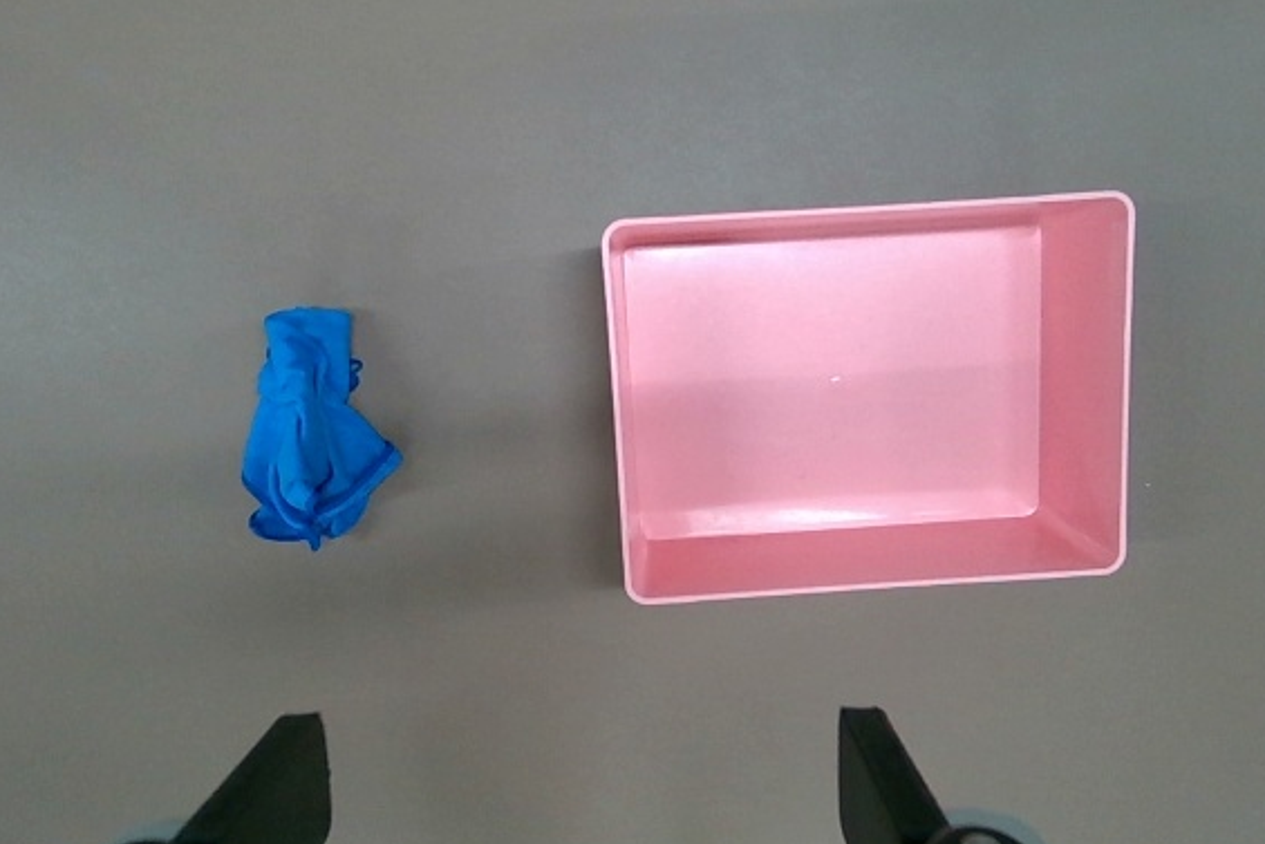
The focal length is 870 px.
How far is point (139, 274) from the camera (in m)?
0.612
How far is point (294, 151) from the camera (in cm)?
60.0
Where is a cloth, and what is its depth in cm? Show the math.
Pixel: (314, 457)
Edge pixels: (309, 544), (345, 312)
Size in pixels = √((345 - 309)² + (544 - 312)²) = 235 px
Physical size ≈ 16.2 cm
Depth = focal length · physical size / size in pixels = 870 · 16.2 / 235 = 60.0 cm
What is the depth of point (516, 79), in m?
0.593
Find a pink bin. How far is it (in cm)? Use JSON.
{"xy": [872, 397], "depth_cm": 63.1}
